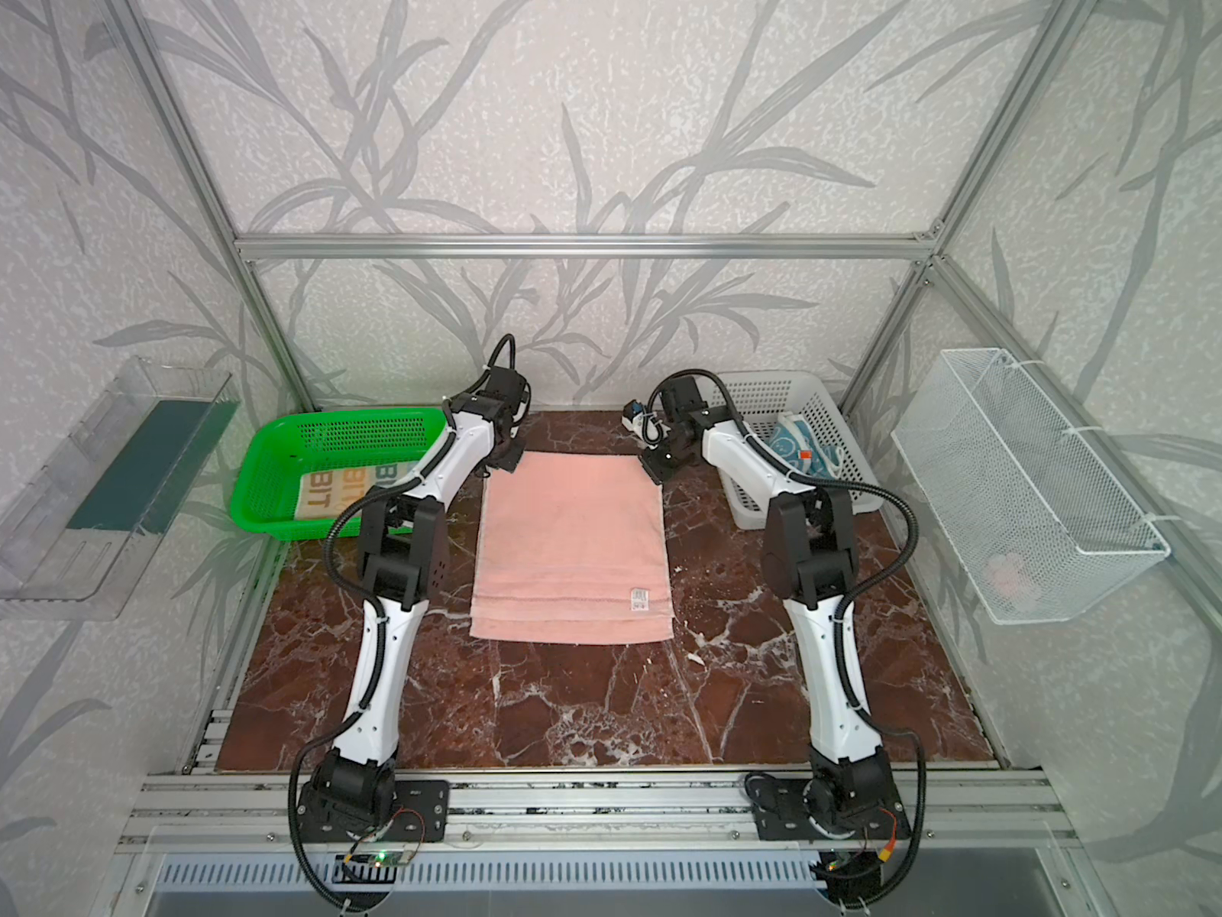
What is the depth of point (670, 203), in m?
0.939
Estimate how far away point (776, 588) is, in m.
0.671
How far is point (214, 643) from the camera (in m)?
0.943
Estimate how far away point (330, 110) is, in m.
0.824
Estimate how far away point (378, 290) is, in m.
1.057
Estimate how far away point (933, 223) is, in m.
0.953
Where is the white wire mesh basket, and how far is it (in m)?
(1036, 543), 0.776 m
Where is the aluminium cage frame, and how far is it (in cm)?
(253, 251), 95.5 cm
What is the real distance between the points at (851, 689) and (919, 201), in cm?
79.5
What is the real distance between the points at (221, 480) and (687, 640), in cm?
83.5
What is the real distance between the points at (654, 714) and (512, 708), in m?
0.213
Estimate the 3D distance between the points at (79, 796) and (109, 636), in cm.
18.4
